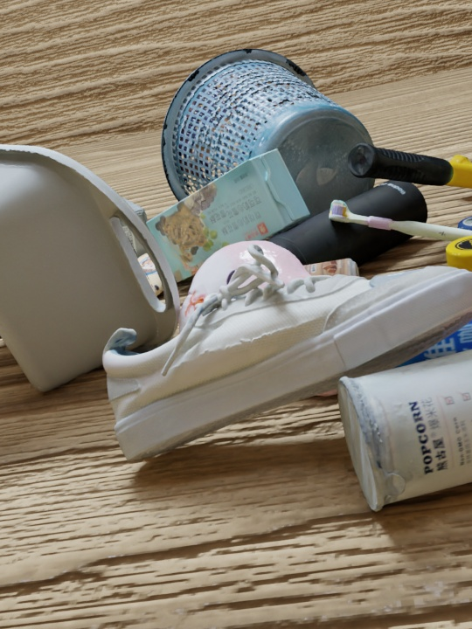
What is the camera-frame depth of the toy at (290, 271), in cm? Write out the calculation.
Edges: (179, 315), (354, 262)
Real size parallel to the image plane ≈ 13.6 cm
Size in pixels = √((354 - 179)² + (315 - 262)²) = 183 px
Focal length ≈ 800 px
Depth = focal length × real size / size in pixels = 800 × 13.6 / 183 = 59.5 cm
